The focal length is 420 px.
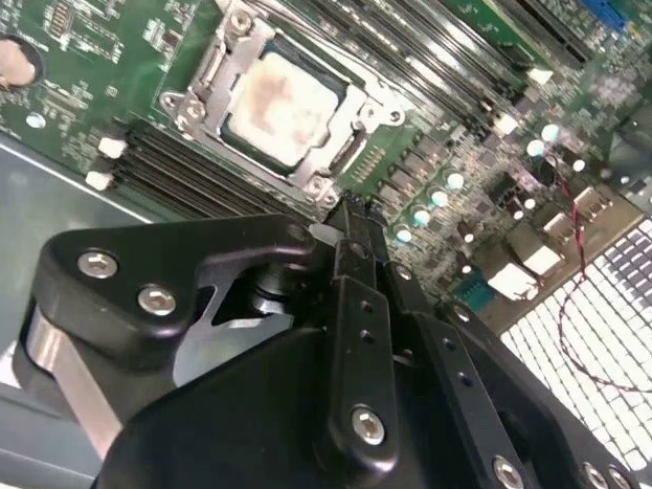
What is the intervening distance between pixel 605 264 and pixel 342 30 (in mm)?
165

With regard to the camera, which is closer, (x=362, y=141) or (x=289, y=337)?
(x=289, y=337)

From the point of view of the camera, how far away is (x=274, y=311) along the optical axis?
0.356ft

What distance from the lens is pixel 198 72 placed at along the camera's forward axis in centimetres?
18.8

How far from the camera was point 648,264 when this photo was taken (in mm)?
181

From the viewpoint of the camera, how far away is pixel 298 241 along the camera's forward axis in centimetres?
10.8

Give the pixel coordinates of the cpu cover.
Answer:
[208,83]

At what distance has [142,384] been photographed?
0.218ft

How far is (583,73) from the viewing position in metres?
0.191

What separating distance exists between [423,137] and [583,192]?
0.087 meters

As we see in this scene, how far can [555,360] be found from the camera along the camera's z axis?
19.7cm

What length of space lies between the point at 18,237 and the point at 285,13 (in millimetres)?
150

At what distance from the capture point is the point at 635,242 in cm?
19.0

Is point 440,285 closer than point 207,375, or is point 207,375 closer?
point 207,375

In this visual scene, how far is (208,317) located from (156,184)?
151 millimetres

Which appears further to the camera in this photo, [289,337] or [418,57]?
[418,57]

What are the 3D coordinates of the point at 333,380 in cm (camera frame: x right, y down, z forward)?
(0.1, 2.2, 6.8)

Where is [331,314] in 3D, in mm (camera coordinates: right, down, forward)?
(1, 15, 89)
